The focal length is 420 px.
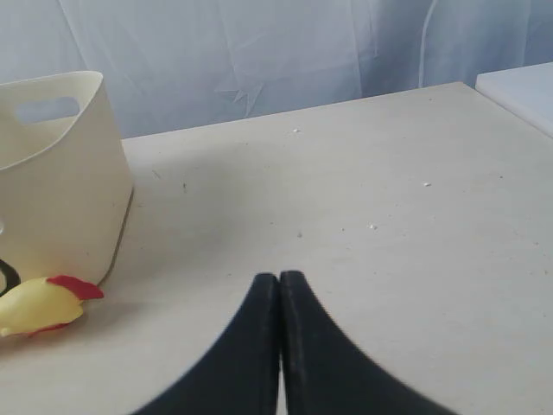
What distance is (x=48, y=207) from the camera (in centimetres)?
35.4

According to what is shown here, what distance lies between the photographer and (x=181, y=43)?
2.378 feet

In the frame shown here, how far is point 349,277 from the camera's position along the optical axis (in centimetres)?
37.4

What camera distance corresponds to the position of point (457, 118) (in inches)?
23.44

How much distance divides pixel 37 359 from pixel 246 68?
56.5cm

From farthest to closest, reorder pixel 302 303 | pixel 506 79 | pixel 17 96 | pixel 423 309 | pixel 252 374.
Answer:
1. pixel 506 79
2. pixel 17 96
3. pixel 423 309
4. pixel 302 303
5. pixel 252 374

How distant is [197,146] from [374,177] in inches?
10.54

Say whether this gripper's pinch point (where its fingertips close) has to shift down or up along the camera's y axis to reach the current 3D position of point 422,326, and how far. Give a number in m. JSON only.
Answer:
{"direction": "down", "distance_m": 0.070}

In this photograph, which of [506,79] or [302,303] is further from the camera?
[506,79]

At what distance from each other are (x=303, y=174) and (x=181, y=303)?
0.224m

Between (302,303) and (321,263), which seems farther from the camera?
(321,263)

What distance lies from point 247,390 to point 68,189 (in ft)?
1.146

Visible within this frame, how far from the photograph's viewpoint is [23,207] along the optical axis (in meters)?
0.340

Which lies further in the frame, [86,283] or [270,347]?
[86,283]

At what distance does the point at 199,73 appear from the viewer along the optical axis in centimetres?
75.5

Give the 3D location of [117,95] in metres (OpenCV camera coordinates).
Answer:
(-0.279, -0.166, 0.758)

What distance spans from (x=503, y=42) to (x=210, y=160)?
1.956 feet

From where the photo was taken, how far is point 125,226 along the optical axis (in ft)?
1.581

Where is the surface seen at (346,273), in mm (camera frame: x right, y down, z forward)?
(63, 75, 378)

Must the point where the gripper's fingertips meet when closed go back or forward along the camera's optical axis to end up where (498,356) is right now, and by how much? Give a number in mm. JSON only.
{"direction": "forward", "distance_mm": 177}

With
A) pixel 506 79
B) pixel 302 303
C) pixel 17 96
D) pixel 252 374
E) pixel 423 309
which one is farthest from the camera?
pixel 506 79

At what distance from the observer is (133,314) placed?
37.0 centimetres

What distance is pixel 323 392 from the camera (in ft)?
0.210

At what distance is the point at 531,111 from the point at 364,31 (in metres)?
0.318

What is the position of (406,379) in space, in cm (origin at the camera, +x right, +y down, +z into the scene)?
(8.9, 12.9, 29.1)

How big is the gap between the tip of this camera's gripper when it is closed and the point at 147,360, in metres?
0.251

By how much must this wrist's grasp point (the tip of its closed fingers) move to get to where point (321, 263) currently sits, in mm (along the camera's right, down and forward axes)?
(41, 34, 272)
